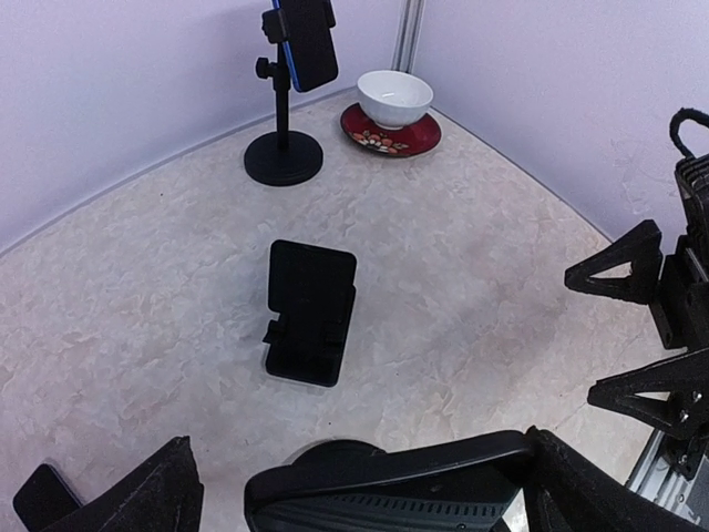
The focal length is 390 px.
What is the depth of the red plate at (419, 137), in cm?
60.7
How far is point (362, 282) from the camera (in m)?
0.428
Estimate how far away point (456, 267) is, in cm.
45.2
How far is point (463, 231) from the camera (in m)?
0.488
